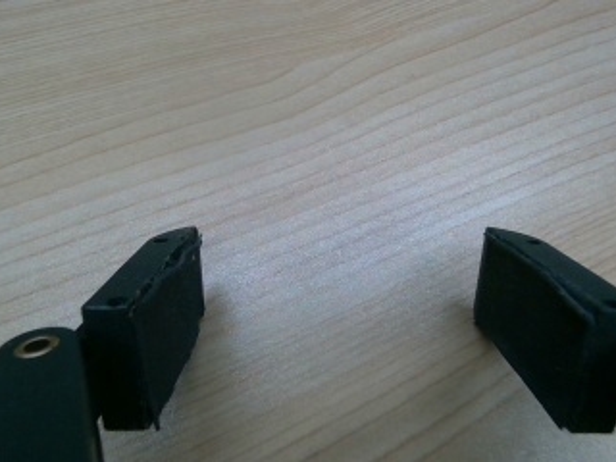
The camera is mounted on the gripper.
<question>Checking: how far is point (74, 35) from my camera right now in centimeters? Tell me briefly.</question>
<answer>The range from the camera to point (74, 35) is 15.6 centimeters.</answer>
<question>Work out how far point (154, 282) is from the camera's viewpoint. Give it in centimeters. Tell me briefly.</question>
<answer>The range from the camera to point (154, 282) is 6.8 centimeters.</answer>
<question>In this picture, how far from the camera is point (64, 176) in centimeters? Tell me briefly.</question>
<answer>From where the picture was taken, point (64, 176) is about 12.3 centimeters away.</answer>
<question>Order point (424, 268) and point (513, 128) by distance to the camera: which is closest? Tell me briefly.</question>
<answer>Point (424, 268) and point (513, 128) differ in depth, and the closer of them is point (424, 268).</answer>
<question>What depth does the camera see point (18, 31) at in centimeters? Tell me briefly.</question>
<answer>The z-distance from the camera to point (18, 31) is 15.6 centimeters.</answer>
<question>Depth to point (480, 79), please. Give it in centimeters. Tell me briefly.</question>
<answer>Point (480, 79) lies at roughly 14.6 centimeters from the camera.</answer>
